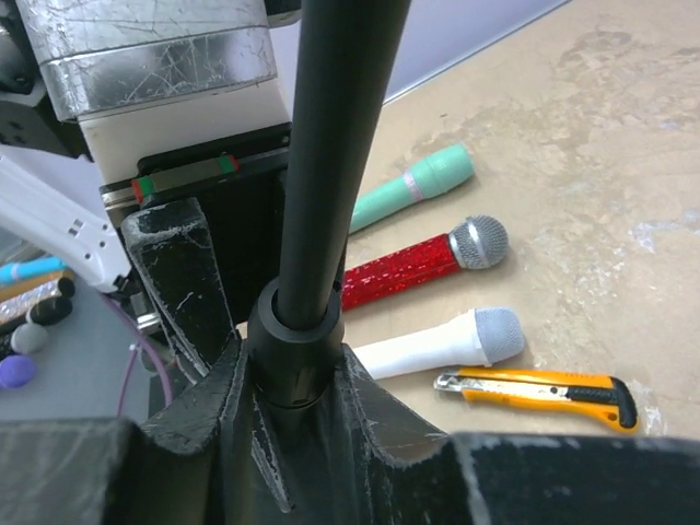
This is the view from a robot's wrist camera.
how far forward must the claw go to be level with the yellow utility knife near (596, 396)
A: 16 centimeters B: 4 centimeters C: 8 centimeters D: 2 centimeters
C
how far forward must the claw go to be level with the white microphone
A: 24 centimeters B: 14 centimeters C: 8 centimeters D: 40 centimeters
B
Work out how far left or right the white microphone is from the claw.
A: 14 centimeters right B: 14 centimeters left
A
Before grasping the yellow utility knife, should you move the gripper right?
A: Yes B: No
A
